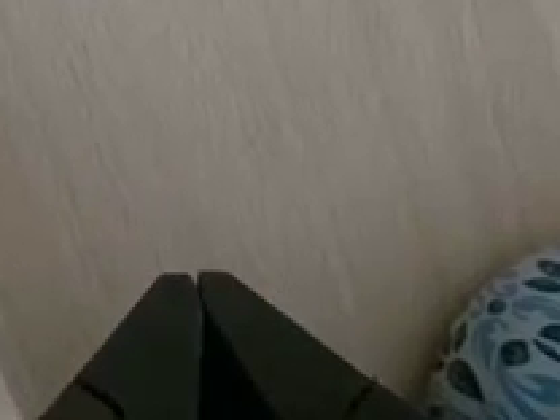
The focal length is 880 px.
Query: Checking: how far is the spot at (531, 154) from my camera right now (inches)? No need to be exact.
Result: roughly 6 inches
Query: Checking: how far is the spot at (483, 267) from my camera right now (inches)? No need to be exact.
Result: roughly 6 inches
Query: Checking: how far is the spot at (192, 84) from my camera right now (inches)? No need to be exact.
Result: roughly 5 inches
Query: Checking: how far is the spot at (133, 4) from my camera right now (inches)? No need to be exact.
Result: roughly 5 inches
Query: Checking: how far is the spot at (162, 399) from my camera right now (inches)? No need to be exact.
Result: roughly 3 inches
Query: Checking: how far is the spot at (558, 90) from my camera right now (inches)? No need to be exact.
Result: roughly 6 inches
